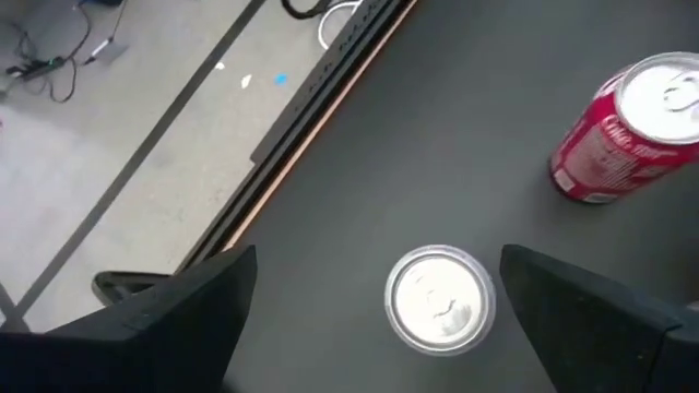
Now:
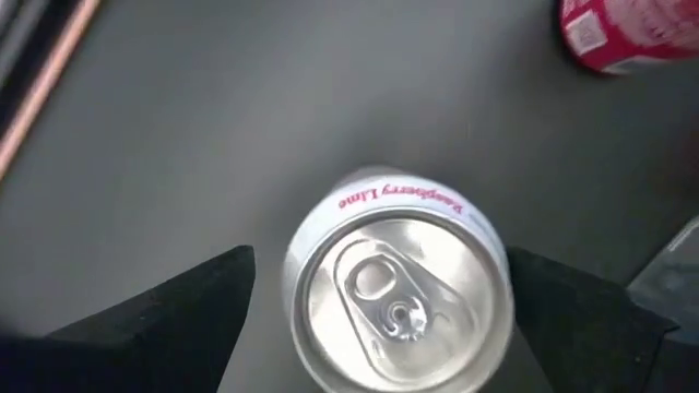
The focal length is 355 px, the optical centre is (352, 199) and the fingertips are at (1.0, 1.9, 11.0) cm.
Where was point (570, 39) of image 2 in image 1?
[559, 183]
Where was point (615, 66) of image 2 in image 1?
[588, 198]
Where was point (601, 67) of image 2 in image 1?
[581, 199]
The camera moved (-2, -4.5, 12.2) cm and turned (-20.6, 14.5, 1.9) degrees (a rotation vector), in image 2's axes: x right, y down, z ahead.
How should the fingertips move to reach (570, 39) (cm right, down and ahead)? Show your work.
Match in image 1: (559, 183)
Lens distortion: small
With the camera's turn undone = (559, 183) rotated by (20.6, -14.5, -1.9) degrees = (460, 50)
Shift in x = 460 - 570 = -110 px
Pixels from centre = 460 - 352 = 108 px
Depth = (focal length * move right - pixels from centre * move ahead) / shift = (355 * (-2) - 108 * 12.2) / (-110) = (-710 - 1317.6) / (-110) = -2027.6 / (-110) = 18.4 cm
Right of the camera: about 11.4 cm
Down from the camera: about -8.5 cm
Offset = (right, down, depth) - fingertips = (11.4, -8.5, 18.4) - (1.0, 1.9, 11.0) = (10.4, -10.4, 7.4) cm
Between the fingers? no
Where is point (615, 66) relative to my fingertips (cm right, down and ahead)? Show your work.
Match in image 1: (588, 198)
Lens distortion: small
With the camera's turn undone = (588, 198) rotated by (20.6, -14.5, -1.9) degrees = (483, 66)
Shift in x = 483 - 615 = -132 px
Pixels from centre = 483 - 352 = 131 px
Depth = (focal length * move right - pixels from centre * move ahead) / shift = (355 * (-2) - 131 * 12.2) / (-132) = (-710 - 1598.2) / (-132) = -2308.2 / (-132) = 17.5 cm
Right of the camera: about 13.2 cm
Down from the camera: about -6.7 cm
Offset = (right, down, depth) - fingertips = (13.2, -6.7, 17.5) - (1.0, 1.9, 11.0) = (12.2, -8.6, 6.5) cm
Between the fingers? no
